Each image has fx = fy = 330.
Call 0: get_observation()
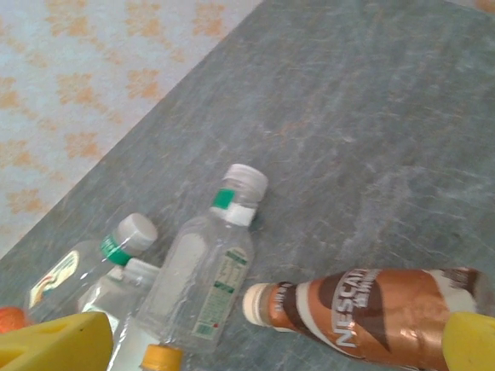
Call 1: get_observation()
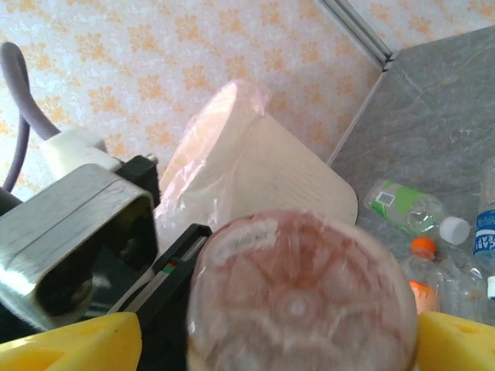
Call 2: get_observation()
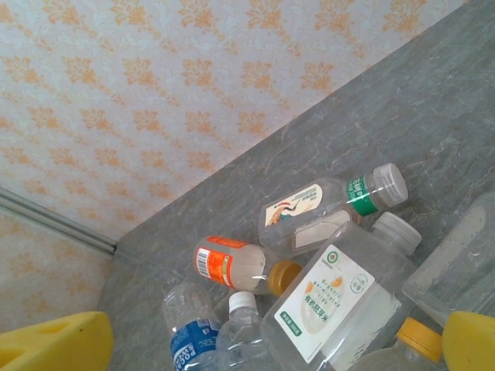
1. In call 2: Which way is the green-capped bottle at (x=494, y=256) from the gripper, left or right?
The answer is right.
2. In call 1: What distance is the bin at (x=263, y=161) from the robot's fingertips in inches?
Distance is 16.2 inches.
